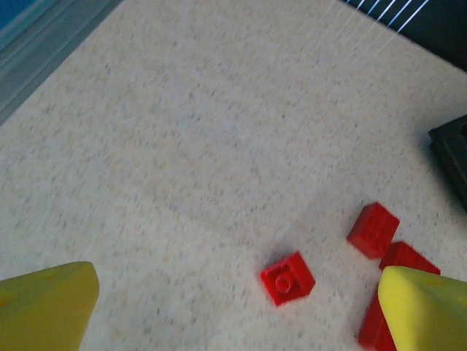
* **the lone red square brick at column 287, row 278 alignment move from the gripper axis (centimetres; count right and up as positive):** +4, -11
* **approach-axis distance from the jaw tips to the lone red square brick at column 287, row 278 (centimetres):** 10
